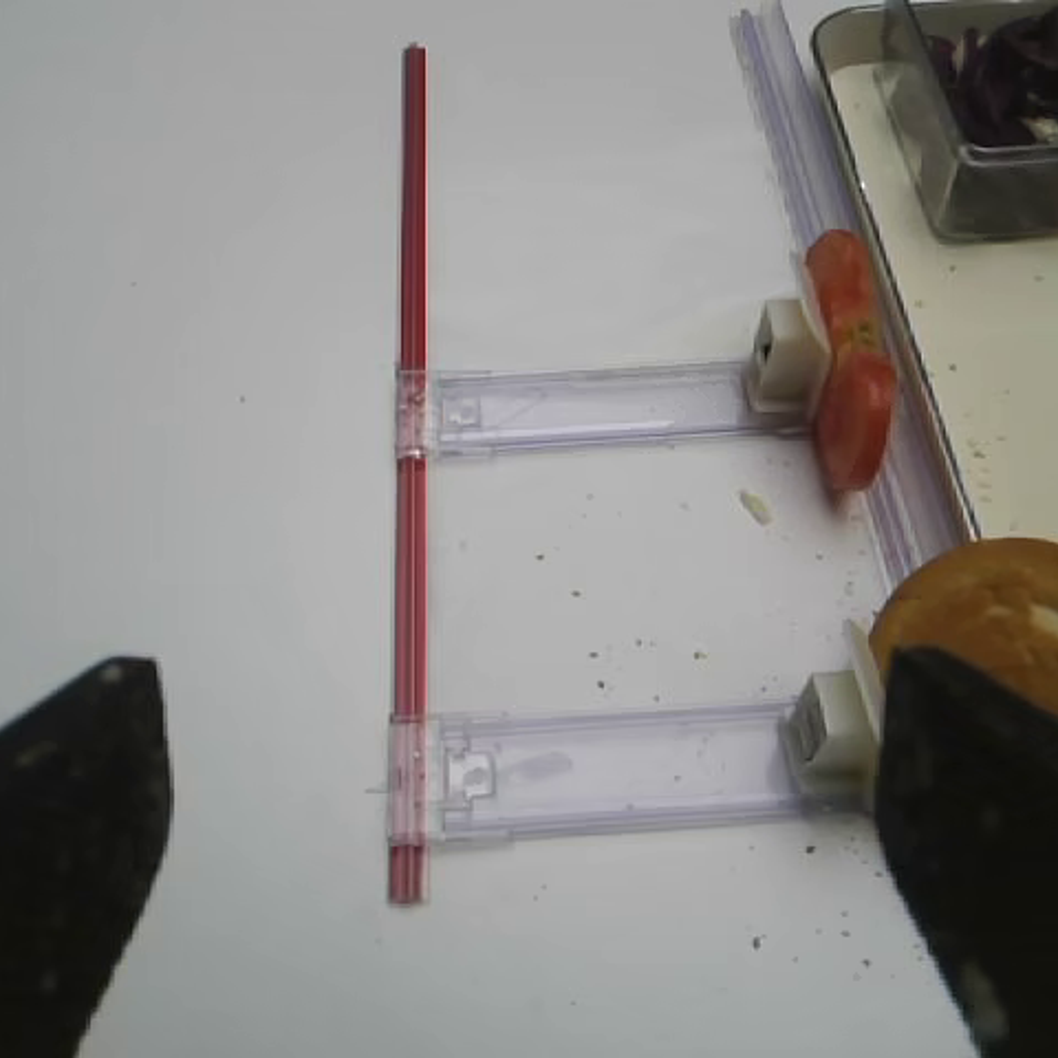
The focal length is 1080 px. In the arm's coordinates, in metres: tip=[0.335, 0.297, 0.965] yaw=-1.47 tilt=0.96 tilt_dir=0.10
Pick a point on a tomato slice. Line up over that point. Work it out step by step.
Tomato slice: pixel (856, 402)
Spot straight below the gripper: (519, 1006)
Gap right in the picture: about 0.112 m
Gap up in the picture: about 0.170 m
Picture right, in the arm's axes = (cos(yaw), sin(yaw)) = (cos(-1.47), sin(-1.47)) = (0.101, -0.995)
Picture up, in the arm's axes = (-sin(yaw), cos(yaw)) = (0.995, 0.101)
Move = gap right * picture right + gap up * picture up = 0.112 * (0.101, -0.995) + 0.170 * (0.995, 0.101) = (0.180, -0.094) m
New position = tip + move = (0.335, 0.297) + (0.180, -0.094) = (0.515, 0.203) m
Length of the move = sqrt(0.180^2 + (-0.094)^2) = 0.203 m
Lined up to begin with (within 0.02 m)? 0.203 >= 0.02, so no
